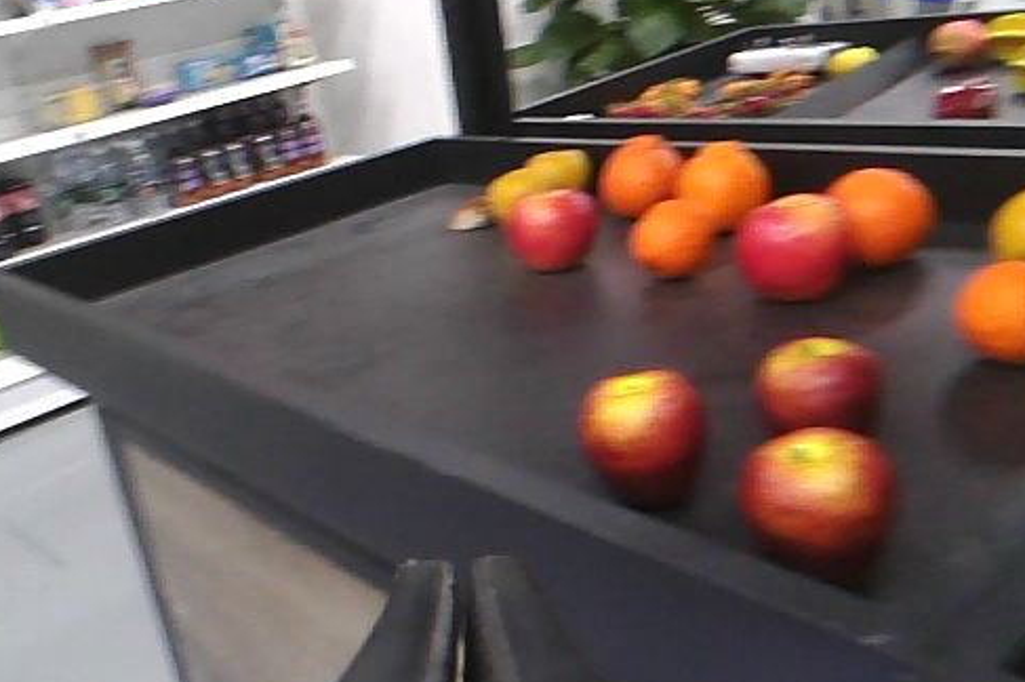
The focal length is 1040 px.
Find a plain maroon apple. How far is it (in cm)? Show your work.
Position in the image: (642, 419)
Opposite edges: (581, 438), (704, 438)
Span in pixels = 704 - 581 = 123 px
Physical span ≈ 7.2 cm
Distance = focal length × physical span / span in pixels = 1040 × 7.2 / 123 = 60.9 cm
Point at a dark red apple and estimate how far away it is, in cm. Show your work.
Position in the image: (550, 226)
Opposite edges: (504, 230), (596, 230)
Span in pixels = 596 - 504 = 92 px
Physical span ≈ 9.9 cm
Distance = focal length × physical span / span in pixels = 1040 × 9.9 / 92 = 111.9 cm
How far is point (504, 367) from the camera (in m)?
0.901
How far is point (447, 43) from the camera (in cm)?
156.7
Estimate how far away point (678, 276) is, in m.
1.022
